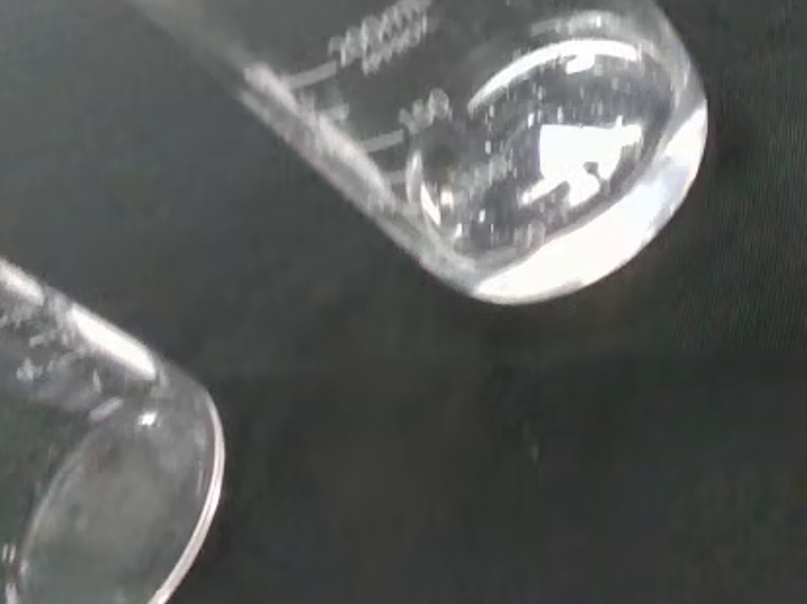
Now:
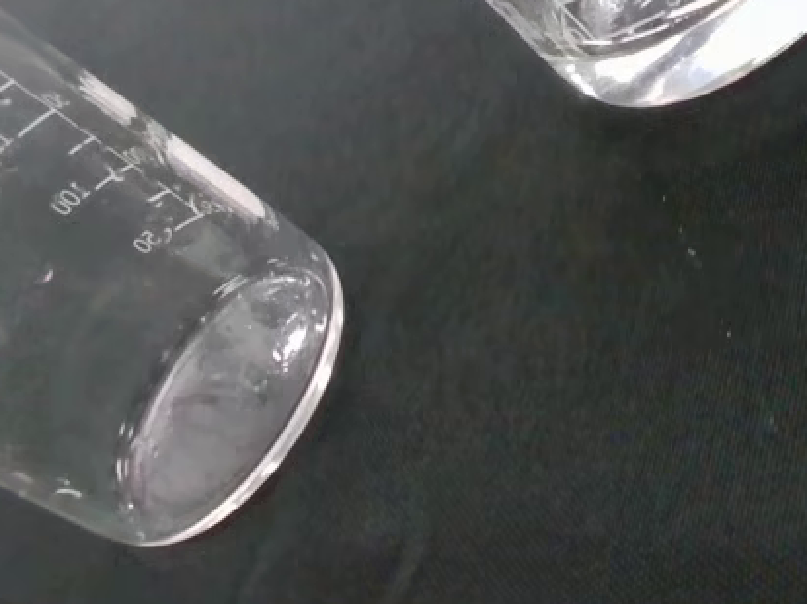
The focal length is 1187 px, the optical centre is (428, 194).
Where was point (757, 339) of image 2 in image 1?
[586, 541]
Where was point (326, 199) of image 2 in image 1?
[198, 321]
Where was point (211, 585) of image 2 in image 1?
out of view
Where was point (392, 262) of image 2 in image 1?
[268, 402]
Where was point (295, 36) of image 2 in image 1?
[152, 126]
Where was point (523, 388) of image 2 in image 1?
[393, 552]
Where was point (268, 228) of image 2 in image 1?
[160, 381]
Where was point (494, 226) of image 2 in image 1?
[362, 386]
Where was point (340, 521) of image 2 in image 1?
out of view
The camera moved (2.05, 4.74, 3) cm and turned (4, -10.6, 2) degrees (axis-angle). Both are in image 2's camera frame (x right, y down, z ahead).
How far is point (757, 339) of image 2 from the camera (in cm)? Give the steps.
Match in image 1: (586, 541)
Lens distortion: small
Corrected for the turn = (586, 541) rotated by (-4, 10.6, -2) degrees = (839, 641)
Parallax in y = 641 − 339 = 302 px
Pixels from centre = 641 − 194 = 447 px
Depth = (focal length × move down − pixels from centre × move ahead) / parallax = (1187 × 4.74 − 447 × 3) / 302 = (5626.38 − 1341) / 302 = 4285.38 / 302 = 14.2 cm
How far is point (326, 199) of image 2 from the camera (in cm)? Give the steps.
Match in image 1: (198, 321)
Lens distortion: small
Corrected for the turn = (198, 321) rotated by (-4, 10.6, -2) degrees = (425, 407)
Parallax in y = 407 − 199 = 208 px
Pixels from centre = 407 − 194 = 213 px
Depth = (focal length × move down − pixels from centre × move ahead) / parallax = (1187 × 4.74 − 213 × 3) / 208 = (5626.38 − 639) / 208 = 4987.38 / 208 = 24.0 cm
